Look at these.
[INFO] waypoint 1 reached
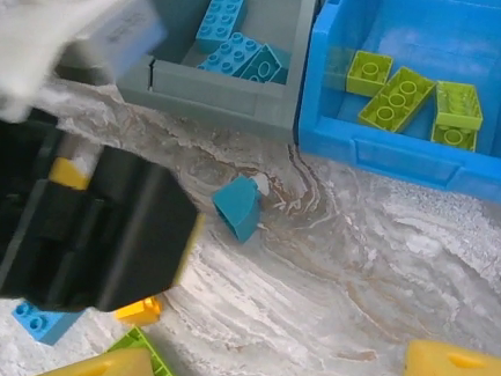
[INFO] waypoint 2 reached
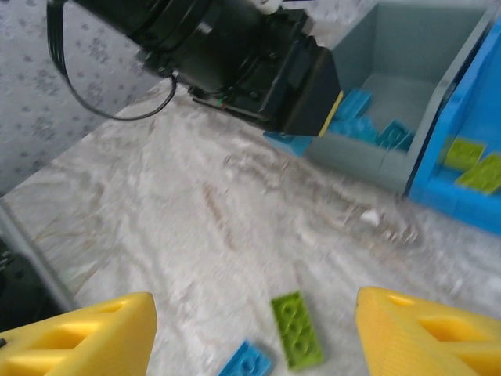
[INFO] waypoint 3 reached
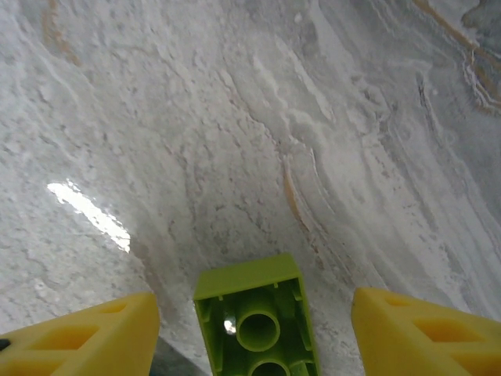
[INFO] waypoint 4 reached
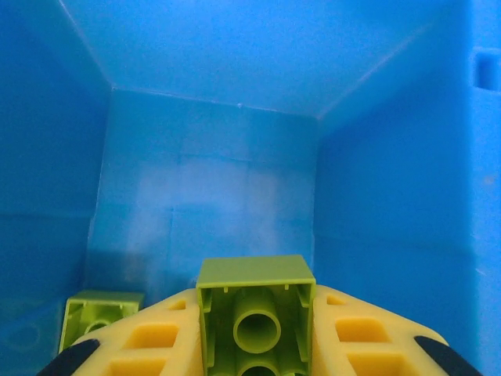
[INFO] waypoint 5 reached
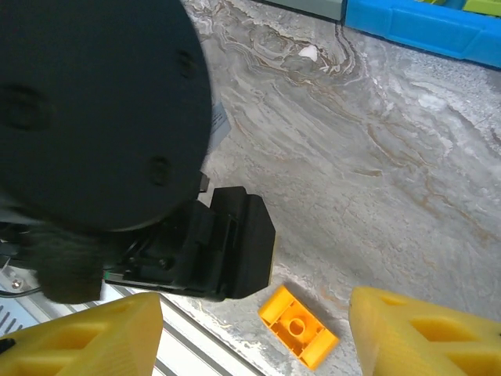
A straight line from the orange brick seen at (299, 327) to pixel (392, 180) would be 15.1 centimeters long.
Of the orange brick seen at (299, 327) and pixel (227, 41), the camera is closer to the orange brick seen at (299, 327).
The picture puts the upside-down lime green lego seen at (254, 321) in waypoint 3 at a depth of 9.7 centimeters.
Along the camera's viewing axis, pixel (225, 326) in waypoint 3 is 10.1 centimeters out.
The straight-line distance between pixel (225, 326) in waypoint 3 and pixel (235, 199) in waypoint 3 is 4.2 centimeters.
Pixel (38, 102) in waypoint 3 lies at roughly 9.9 centimeters from the camera.
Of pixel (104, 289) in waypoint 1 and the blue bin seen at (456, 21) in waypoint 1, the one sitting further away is the blue bin seen at (456, 21) in waypoint 1.
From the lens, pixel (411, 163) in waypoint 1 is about 30.2 centimeters away.
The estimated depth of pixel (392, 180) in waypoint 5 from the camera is 27.4 centimeters.
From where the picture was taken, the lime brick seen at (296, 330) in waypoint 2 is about 27.7 centimeters away.
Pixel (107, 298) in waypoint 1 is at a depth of 16.8 centimeters.
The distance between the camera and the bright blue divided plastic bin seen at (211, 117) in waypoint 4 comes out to 17.9 centimeters.
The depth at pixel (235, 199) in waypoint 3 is 10.6 centimeters.
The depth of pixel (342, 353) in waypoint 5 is 24.3 centimeters.
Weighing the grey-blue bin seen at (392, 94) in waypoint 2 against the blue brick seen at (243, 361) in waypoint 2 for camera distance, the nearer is the blue brick.
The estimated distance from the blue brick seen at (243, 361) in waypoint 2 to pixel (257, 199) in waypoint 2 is 19.4 centimeters.
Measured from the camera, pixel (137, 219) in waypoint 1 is 17.2 centimeters away.
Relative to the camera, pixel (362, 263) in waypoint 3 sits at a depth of 11.1 centimeters.
